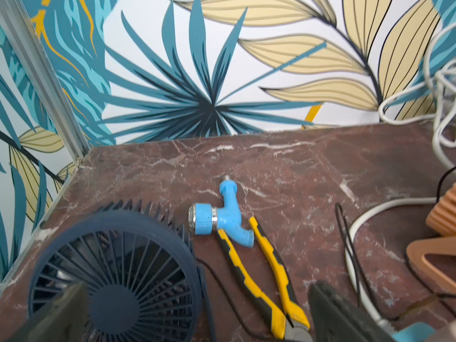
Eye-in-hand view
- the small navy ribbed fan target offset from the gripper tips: left 5.8 cm; down 7.2 cm; forward 4.9 cm
